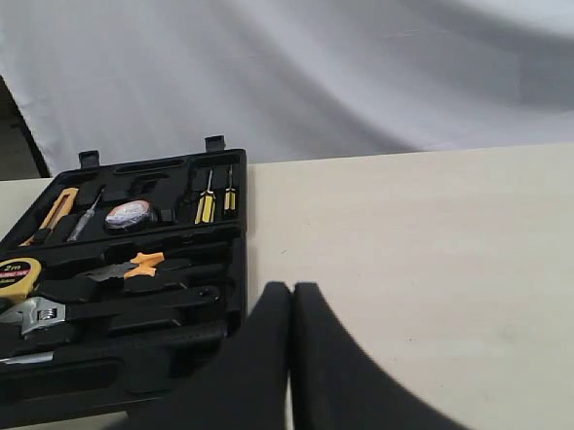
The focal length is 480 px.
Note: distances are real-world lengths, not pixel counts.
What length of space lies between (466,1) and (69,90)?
0.890 meters

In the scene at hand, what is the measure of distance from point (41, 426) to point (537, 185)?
541mm

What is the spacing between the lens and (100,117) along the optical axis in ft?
3.739

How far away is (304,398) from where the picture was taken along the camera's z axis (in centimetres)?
8.4

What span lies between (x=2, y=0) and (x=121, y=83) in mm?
287

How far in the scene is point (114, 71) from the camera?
1.078 meters

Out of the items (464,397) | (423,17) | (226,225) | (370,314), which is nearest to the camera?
(464,397)

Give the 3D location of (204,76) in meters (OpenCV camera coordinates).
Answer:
(-0.188, -0.315, 1.077)

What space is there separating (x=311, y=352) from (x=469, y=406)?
28.3cm

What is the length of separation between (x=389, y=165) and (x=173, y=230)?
12.18 inches

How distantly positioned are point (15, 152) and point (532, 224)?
11.185 feet

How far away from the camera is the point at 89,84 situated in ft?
3.605

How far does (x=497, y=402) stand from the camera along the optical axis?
32.2cm

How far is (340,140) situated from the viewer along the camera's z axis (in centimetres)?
114.3

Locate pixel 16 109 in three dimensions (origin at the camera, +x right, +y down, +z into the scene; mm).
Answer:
(-660, -258, 1162)

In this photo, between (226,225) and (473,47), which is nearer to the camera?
(226,225)

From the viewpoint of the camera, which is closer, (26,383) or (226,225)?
(26,383)

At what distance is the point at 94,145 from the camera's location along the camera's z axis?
1177 mm

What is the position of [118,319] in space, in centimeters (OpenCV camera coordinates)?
(-13.8, 8.5, 39.5)

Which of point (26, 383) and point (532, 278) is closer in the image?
point (26, 383)

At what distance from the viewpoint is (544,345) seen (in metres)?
0.358

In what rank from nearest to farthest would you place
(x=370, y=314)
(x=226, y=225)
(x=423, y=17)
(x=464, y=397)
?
(x=464, y=397), (x=370, y=314), (x=226, y=225), (x=423, y=17)

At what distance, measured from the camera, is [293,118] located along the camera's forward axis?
3.683 ft
